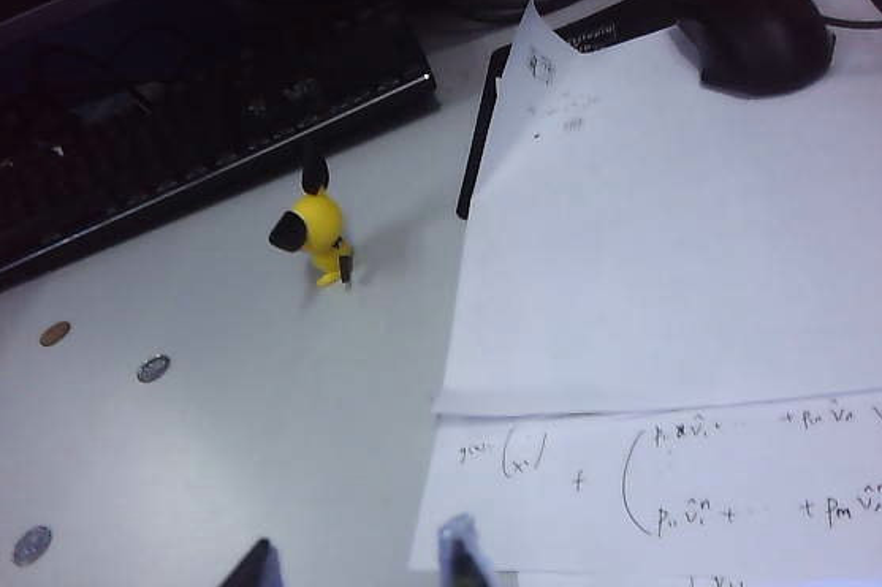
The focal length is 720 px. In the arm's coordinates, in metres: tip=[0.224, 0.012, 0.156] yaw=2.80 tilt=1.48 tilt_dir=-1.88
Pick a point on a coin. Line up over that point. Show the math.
Coin: at (56, 336)
Where the gripper would land: below the image
Gap right in the image ≈ -0.298 m
Gap up in the image ≈ 0.283 m
Image right, in the arm's axes = (cos(yaw), sin(yaw)) = (cos(2.80), sin(2.80)) = (-0.942, 0.335)
Image up, in the arm's axes = (-sin(yaw), cos(yaw)) = (-0.335, -0.942)
Move = gap right × image right + gap up × image up = -0.298 × (-0.942, 0.335) + 0.283 × (-0.335, -0.942) = (0.186, -0.366) m
Goal = tip + move = (0.224, 0.012) + (0.186, -0.366) = (0.410, -0.354) m
Length of the move = √(0.186² + (-0.366)²) = 0.411 m
Lined up before moving (within 0.02 m)? 0.411 ≥ 0.02, so no
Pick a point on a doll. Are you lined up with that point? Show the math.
Doll: at (320, 230)
Where the gripper would land: below the image
Gap right in the image ≈ -0.092 m
Gap up in the image ≈ 0.256 m
Image right, in the arm's axes = (cos(yaw), sin(yaw)) = (cos(2.80), sin(2.80)) = (-0.942, 0.335)
Image up, in the arm's axes = (-sin(yaw), cos(yaw)) = (-0.335, -0.942)
Move = gap right × image right + gap up × image up = -0.092 × (-0.942, 0.335) + 0.256 × (-0.335, -0.942) = (0.001, -0.272) m
Goal = tip + move = (0.224, 0.012) + (0.001, -0.272) = (0.225, -0.260) m
Length of the move = √(0.001² + (-0.272)²) = 0.272 m
Lined up (within 0.02 m)? 0.272 ≥ 0.02, so no
